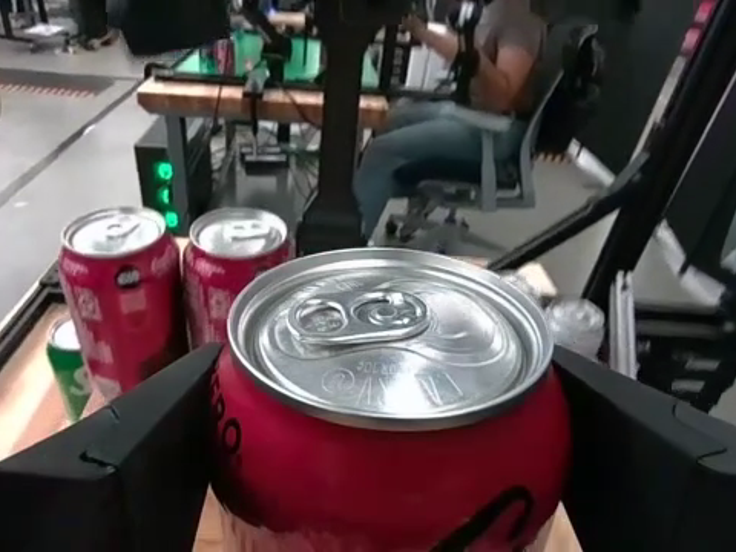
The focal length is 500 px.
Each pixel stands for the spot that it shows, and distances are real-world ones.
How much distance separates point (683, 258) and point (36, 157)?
11.899 ft

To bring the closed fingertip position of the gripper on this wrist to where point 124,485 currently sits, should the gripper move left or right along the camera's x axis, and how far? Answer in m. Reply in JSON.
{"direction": "left", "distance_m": 0.032}

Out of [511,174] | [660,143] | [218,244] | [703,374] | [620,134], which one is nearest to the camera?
[218,244]

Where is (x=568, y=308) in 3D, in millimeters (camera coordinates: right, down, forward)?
(214, 35, 549)

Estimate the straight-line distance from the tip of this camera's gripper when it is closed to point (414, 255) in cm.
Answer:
2.6

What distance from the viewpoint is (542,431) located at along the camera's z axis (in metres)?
0.08

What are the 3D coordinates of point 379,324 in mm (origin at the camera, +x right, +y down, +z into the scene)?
(2, 8, 87)

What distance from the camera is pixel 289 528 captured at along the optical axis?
0.07 metres

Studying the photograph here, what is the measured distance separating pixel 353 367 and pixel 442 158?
1.73 metres

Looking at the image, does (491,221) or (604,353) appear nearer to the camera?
(604,353)

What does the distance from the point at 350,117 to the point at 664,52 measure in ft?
9.69

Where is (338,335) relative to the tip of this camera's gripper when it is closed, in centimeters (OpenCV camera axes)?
(-0.7, -1.0, -2.6)

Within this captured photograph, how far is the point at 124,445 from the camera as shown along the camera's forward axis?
0.06m

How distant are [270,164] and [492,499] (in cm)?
269.3

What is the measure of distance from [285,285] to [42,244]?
255.7cm

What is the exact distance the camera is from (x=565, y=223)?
2.033 ft

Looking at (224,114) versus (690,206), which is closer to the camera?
(224,114)

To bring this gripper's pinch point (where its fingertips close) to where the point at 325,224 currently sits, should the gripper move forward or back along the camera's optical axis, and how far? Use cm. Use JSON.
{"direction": "forward", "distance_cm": 45.0}

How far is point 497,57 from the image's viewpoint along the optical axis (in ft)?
5.31

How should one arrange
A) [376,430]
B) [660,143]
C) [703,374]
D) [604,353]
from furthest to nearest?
[703,374] → [604,353] → [660,143] → [376,430]

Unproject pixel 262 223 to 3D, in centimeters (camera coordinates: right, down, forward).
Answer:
(-6.2, -3.1, 28.7)

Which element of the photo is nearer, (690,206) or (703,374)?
(703,374)

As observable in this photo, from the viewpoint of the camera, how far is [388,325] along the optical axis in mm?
87

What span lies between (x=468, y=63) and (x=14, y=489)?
179.2cm

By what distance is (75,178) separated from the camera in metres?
2.71

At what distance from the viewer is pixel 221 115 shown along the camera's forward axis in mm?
1520

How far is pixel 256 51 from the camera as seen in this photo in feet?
5.53
